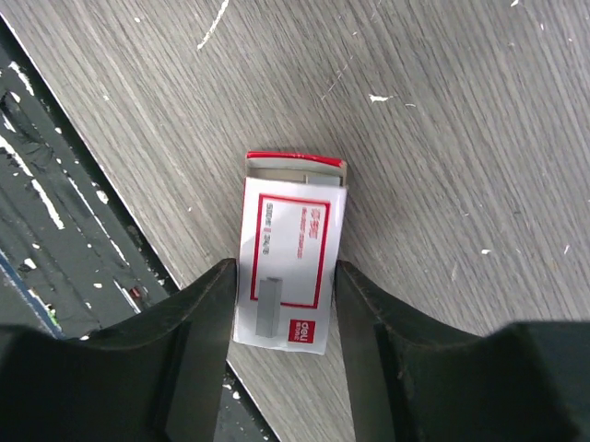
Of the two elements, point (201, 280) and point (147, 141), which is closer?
point (201, 280)

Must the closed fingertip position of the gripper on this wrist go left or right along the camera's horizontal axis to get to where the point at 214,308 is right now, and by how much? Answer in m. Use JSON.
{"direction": "left", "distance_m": 0.022}

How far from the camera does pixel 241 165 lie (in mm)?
151

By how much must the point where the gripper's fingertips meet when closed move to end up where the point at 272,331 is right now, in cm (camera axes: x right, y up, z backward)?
(-0.5, -2.6, -0.2)

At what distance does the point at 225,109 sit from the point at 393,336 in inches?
4.36

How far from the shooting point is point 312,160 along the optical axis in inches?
5.45

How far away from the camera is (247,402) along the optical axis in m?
0.180

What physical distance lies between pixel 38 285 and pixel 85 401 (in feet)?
0.488

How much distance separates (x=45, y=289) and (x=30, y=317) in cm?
1.7

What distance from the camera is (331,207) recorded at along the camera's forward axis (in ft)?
0.451

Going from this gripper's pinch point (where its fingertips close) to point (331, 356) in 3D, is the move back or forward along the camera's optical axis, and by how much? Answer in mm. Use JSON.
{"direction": "forward", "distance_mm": 21}

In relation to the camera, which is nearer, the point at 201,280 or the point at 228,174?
the point at 201,280

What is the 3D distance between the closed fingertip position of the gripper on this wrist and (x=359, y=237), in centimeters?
3.5

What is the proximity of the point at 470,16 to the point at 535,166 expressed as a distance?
63mm

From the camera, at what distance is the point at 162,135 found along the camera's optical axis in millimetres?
150

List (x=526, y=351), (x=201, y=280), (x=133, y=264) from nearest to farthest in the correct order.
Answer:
(x=526, y=351), (x=201, y=280), (x=133, y=264)

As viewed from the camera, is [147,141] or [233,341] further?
[233,341]

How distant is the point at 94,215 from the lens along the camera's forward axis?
0.159m

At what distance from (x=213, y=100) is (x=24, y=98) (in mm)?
80

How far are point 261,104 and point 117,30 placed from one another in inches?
2.48

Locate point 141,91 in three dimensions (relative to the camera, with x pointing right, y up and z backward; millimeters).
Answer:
(-60, 54, -146)

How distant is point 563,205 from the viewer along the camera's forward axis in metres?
0.147

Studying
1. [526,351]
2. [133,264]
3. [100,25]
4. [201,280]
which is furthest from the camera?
[133,264]

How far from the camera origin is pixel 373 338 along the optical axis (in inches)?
3.47

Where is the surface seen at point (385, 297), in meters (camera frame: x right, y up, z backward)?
(0.027, -0.020, -0.100)

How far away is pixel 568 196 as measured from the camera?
0.146m

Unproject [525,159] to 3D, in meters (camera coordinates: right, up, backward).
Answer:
(0.094, 0.026, -0.144)
